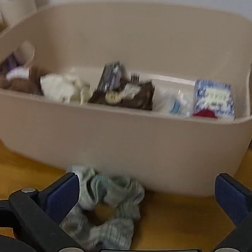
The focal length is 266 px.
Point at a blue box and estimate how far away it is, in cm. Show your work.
Pixel: (214, 100)
Edge pixels: (193, 97), (233, 100)
Size in the image = √((233 - 193)² + (100 - 97)²) = 40 px
Real size ≈ 4.9 cm
Distance = focal length × real size / size in the image = 266 × 4.9 / 40 = 32.6 cm
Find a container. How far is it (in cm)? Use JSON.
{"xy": [117, 136], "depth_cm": 18.9}
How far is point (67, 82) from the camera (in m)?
0.268
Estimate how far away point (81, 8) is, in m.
0.345
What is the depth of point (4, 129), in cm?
24.5
